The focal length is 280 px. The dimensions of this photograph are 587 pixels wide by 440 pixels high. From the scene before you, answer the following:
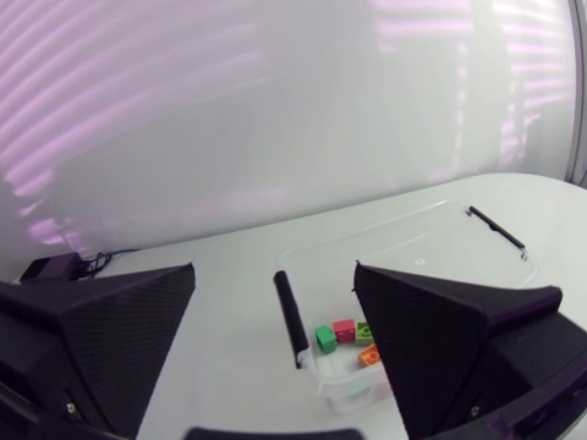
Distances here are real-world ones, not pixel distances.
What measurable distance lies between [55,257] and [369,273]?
0.943 m

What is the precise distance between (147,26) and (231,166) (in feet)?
1.308

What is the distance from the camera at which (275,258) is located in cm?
60.7

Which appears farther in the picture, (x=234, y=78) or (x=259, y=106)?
(x=259, y=106)

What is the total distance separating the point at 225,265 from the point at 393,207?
44.4cm

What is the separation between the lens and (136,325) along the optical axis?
0.062 meters

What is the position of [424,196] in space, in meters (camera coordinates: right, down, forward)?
(0.369, -0.061, 0.714)

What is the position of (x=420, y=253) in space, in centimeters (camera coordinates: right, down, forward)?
(26.5, 7.3, 53.6)

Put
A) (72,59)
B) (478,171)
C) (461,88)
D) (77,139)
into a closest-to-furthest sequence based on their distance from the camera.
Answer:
(72,59) < (77,139) < (461,88) < (478,171)

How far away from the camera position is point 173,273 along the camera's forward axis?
8.4 cm

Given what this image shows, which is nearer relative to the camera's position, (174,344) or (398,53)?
(174,344)

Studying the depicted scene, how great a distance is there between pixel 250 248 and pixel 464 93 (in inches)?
28.96

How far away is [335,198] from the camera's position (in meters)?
0.734

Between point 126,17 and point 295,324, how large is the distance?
0.679 meters

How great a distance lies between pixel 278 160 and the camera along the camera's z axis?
25.79 inches

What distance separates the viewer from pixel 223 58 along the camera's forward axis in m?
0.510

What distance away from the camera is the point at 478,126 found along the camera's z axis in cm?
69.0

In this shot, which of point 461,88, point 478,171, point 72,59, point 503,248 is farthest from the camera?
point 478,171

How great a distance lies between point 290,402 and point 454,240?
1.512 ft

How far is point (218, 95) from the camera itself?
55.2 centimetres

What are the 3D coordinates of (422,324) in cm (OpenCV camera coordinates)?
(3.5, 2.8, 6.5)

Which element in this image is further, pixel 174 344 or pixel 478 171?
pixel 478 171

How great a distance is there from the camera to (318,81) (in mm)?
571
